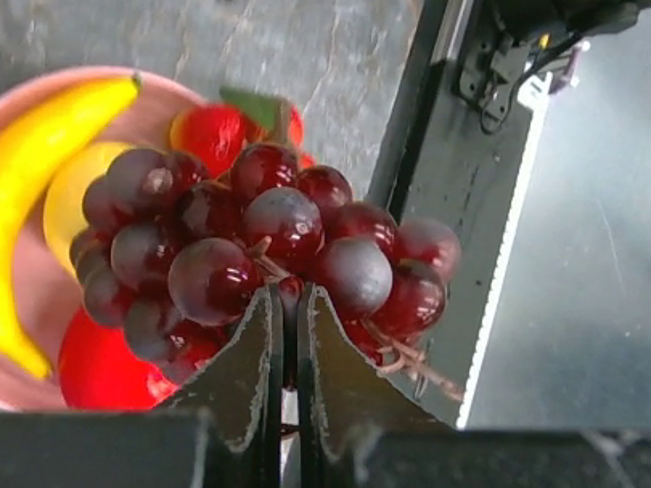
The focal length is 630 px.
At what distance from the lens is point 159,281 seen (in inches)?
6.52

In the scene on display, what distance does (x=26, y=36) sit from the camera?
335mm

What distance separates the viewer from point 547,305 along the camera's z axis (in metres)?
0.595

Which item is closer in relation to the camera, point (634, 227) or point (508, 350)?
point (508, 350)

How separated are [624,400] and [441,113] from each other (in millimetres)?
379

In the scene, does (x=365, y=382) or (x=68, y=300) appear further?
(x=68, y=300)

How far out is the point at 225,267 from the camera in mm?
145

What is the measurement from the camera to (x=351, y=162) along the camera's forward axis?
465mm

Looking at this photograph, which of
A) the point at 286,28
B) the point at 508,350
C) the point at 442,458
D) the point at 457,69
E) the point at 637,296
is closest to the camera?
the point at 442,458

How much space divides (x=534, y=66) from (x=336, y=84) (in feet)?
0.681

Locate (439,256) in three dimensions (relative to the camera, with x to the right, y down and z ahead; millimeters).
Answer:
(31, 3, 175)

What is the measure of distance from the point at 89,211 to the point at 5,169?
0.148 meters

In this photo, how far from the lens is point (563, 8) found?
0.478m

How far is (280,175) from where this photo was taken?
0.552 ft

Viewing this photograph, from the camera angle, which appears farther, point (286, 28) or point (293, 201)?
point (286, 28)

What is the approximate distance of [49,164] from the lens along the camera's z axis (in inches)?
12.03

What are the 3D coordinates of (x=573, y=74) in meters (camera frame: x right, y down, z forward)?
(0.239, -0.164, 0.611)

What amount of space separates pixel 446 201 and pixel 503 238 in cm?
7.5

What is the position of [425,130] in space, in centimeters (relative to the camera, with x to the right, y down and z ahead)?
(8.0, -9.1, 50.8)

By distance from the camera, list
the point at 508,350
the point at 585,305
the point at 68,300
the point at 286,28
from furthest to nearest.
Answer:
the point at 585,305 → the point at 508,350 → the point at 286,28 → the point at 68,300

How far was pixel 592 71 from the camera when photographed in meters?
0.635

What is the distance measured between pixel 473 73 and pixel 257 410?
49.4 cm
